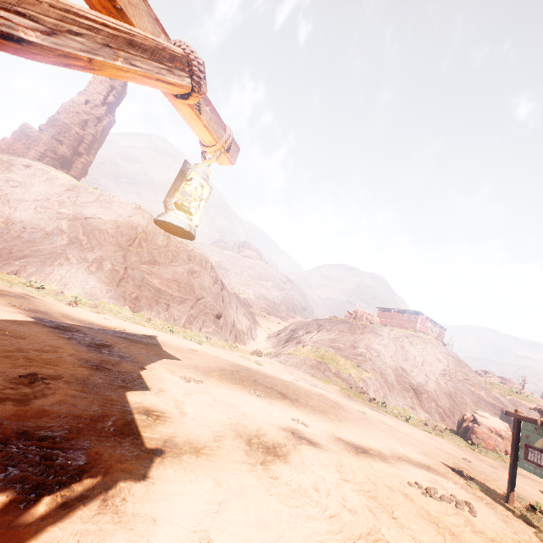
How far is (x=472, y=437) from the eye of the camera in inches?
650

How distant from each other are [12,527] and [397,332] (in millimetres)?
34811

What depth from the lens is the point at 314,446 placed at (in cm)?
591

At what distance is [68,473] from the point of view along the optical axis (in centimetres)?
289

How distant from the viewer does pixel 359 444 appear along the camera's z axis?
789 cm

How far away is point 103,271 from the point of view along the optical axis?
2467 centimetres

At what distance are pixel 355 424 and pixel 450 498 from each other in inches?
200

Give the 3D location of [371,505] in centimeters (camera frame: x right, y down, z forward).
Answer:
(153, 358, 416)

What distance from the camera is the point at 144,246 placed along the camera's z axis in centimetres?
3084

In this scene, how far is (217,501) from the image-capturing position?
3.27 m

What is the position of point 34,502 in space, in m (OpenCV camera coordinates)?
(-2.09, 2.04, 2.40)

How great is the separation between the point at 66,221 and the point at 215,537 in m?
33.8

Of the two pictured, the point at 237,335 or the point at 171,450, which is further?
the point at 237,335

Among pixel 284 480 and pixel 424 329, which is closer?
pixel 284 480

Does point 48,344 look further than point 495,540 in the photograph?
Yes

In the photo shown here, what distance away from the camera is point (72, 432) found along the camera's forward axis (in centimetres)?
365

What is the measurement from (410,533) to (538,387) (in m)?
104

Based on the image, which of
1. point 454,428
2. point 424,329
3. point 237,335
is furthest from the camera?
point 424,329

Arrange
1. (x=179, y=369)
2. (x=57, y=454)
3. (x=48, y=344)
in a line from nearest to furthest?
1. (x=57, y=454)
2. (x=48, y=344)
3. (x=179, y=369)

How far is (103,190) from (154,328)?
253ft

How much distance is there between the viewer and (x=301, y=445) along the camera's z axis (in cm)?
570

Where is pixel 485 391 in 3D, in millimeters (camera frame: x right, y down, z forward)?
(21268, 11918, 26953)

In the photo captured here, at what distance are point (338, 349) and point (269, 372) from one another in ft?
42.4
